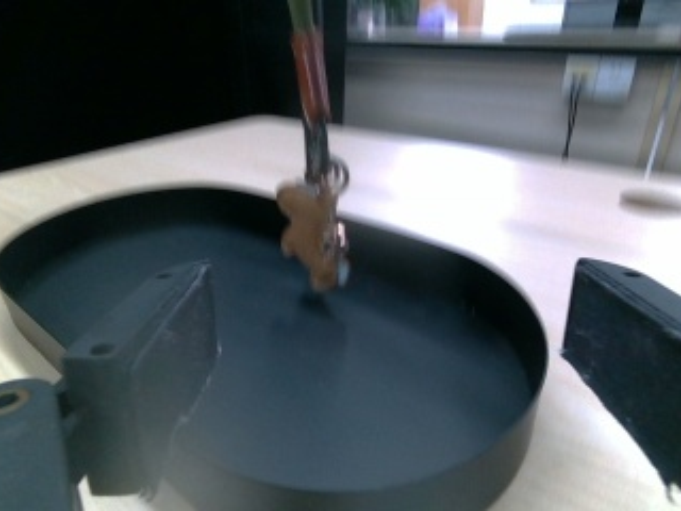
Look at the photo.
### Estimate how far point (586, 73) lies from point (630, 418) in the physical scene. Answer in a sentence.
distance from point (630, 418) to point (586, 73) is roughly 137.6 cm

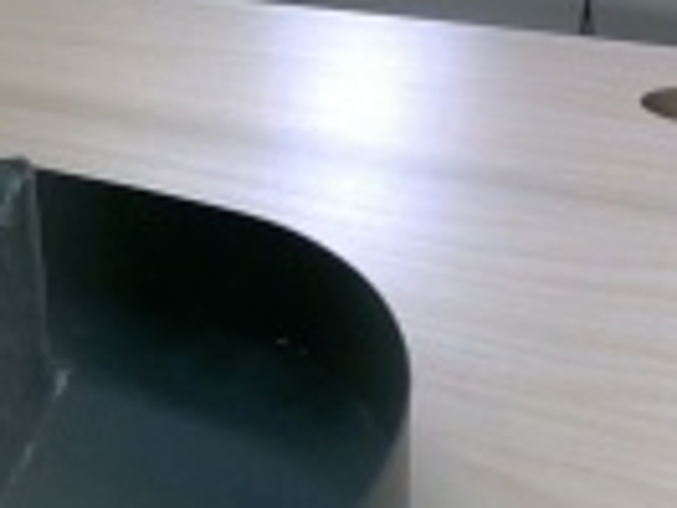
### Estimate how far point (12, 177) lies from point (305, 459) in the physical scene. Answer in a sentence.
distance from point (305, 459) to point (12, 177) is roughly 13.3 cm

